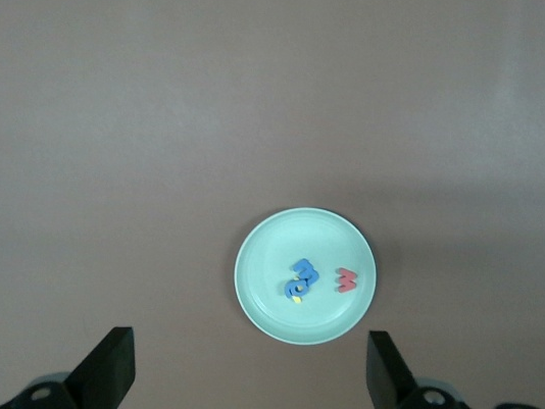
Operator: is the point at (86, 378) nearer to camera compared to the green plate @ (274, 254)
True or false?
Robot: True.
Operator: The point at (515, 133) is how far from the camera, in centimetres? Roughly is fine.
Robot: About 56 centimetres.
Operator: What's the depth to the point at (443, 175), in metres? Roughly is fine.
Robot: About 0.56 metres.
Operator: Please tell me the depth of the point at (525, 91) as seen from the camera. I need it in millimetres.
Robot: About 548 millimetres.
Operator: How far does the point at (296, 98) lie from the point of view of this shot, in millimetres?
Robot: About 554 millimetres.
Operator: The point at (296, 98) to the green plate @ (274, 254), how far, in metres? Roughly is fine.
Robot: About 0.23 metres.
